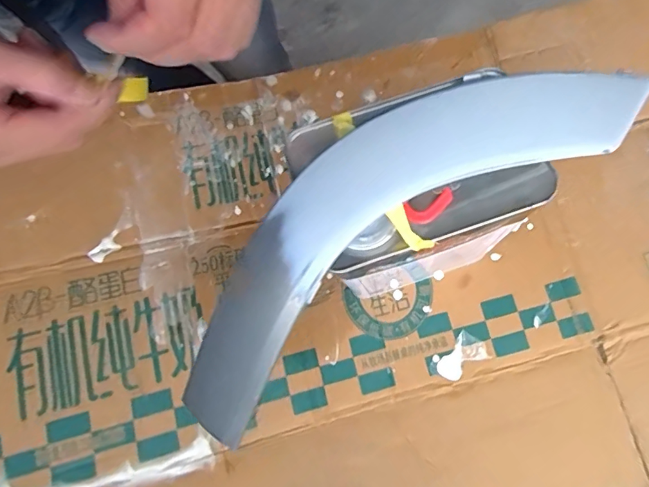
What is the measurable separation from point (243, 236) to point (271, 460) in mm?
246

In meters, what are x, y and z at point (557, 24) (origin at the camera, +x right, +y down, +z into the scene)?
(0.290, -0.272, 0.534)

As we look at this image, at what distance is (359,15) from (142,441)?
1135 mm

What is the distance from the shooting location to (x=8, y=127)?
0.272 meters

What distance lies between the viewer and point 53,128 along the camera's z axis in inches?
11.07

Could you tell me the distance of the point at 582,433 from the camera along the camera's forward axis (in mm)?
489

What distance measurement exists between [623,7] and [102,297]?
0.706m

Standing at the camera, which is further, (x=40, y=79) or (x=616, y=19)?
(x=616, y=19)

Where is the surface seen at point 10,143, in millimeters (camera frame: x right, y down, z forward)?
(-167, -55, 275)

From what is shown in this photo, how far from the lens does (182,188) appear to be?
22.67 inches

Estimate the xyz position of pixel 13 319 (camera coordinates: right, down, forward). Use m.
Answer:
(-0.316, 0.075, 0.541)

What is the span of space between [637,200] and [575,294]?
137mm

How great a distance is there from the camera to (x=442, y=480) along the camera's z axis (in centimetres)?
50.4

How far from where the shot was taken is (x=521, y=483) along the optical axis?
1.608ft

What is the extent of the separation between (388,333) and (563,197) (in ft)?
0.857

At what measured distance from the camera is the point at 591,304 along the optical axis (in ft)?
1.664

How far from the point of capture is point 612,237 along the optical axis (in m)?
0.510

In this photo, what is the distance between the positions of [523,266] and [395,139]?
333mm

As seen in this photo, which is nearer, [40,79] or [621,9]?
[40,79]

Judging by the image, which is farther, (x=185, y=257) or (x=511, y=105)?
(x=185, y=257)

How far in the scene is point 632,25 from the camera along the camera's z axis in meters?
0.523
